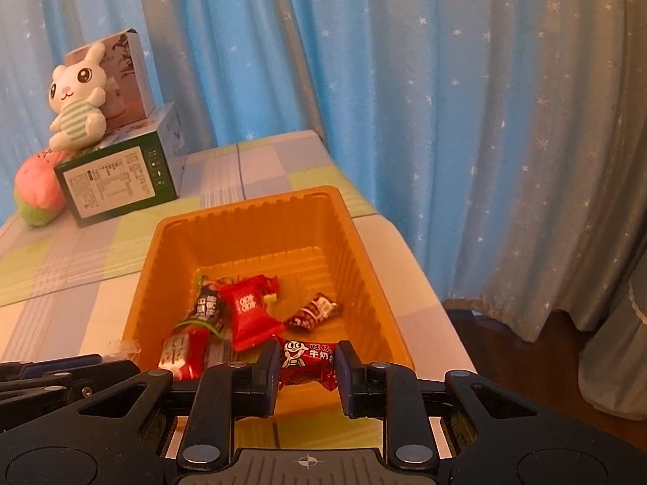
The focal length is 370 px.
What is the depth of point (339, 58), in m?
0.719
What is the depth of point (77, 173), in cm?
51.5
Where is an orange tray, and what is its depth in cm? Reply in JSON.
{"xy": [301, 238], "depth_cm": 43.2}
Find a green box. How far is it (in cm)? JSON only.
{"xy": [134, 170], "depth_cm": 54.0}
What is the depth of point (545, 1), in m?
0.532
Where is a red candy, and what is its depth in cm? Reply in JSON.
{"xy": [304, 361], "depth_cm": 12.9}
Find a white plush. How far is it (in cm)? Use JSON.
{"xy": [77, 91], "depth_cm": 47.5}
